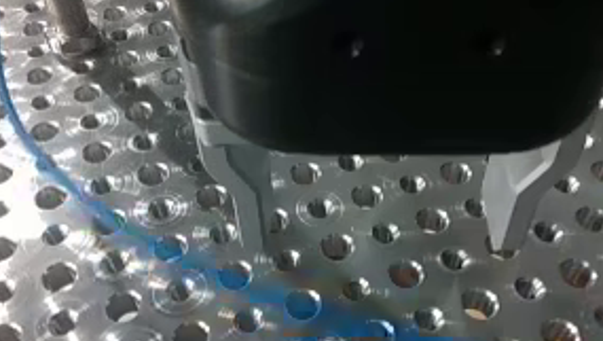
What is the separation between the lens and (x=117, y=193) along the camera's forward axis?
0.618 feet

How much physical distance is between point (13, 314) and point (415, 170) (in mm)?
115

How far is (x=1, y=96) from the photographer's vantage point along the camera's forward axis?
0.713 ft

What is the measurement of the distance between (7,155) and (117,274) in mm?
59

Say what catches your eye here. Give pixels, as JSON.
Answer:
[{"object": "cable", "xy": [343, 322]}]

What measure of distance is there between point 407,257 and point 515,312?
1.21 inches

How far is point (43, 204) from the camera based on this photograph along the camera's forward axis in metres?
0.187

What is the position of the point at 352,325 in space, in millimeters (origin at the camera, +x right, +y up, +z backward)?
(13, -38, -157)

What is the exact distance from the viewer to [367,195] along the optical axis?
0.187 m

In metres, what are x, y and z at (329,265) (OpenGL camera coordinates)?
(0.007, -0.025, -0.169)

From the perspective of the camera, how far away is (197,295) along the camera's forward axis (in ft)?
0.539

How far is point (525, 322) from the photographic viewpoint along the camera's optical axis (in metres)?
0.156

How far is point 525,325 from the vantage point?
0.155 meters

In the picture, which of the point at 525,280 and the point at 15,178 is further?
the point at 15,178

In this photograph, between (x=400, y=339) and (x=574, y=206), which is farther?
(x=574, y=206)

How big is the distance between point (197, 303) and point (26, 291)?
0.145ft

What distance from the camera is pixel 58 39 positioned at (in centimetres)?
22.9

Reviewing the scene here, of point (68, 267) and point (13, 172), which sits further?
point (13, 172)
